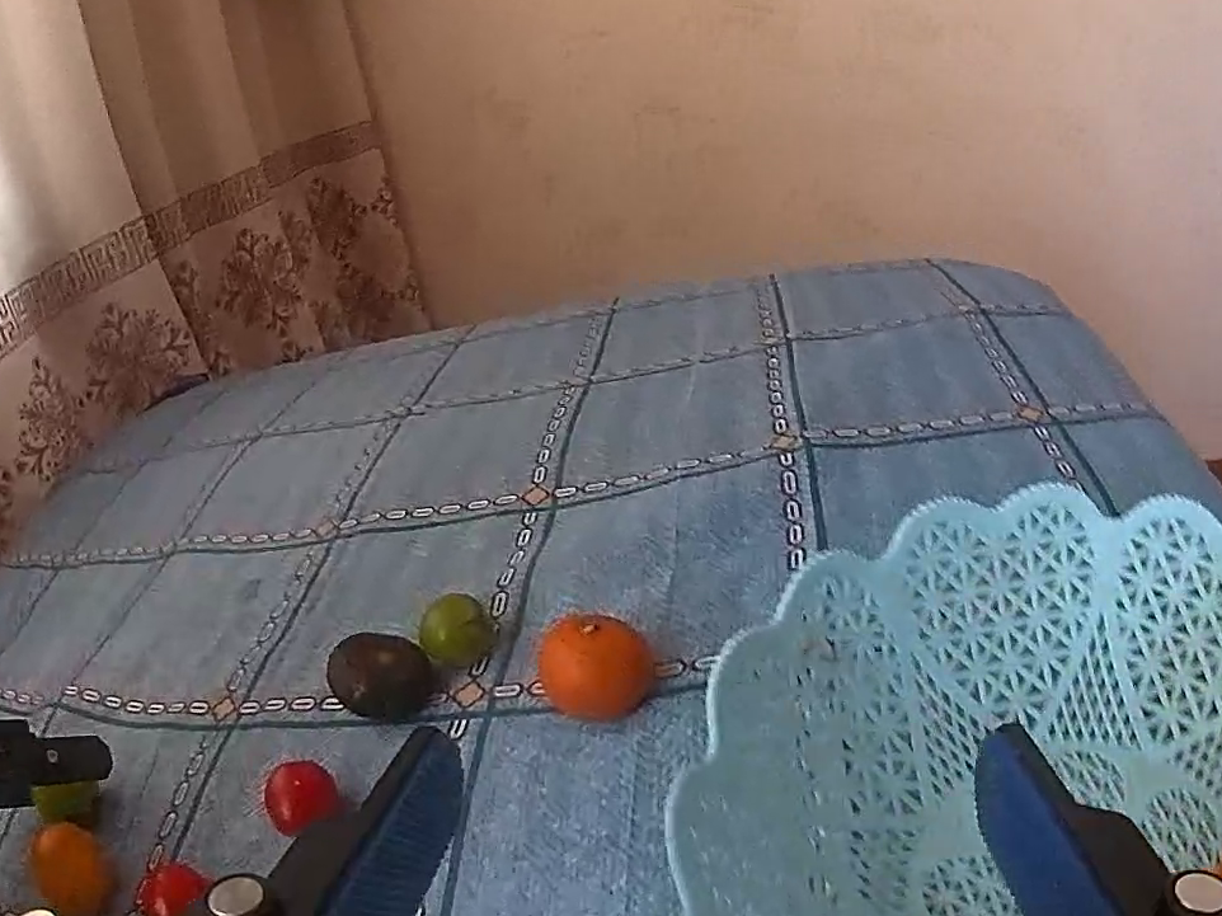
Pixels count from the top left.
what's the camera-frame offset from the dark brown fruit located at (385, 676) to the light blue lattice basket located at (1175, 660) (left/right, up/down, forward/back)? In mm, please. right: 270 / up: 14 / back: 61
Relative to the dark brown fruit located at (385, 676), how far left/right, up/down and forward/back is the orange fruit located at (596, 671), using the camera's directions? In mm, please. right: 85 / up: 9 / back: 20
Does the orange fruit located at (596, 671) come in narrower than 96 mm? Yes
Moving the light blue lattice basket located at (1175, 660) horizontally to reach the green fruit located at (455, 630): right or left? left
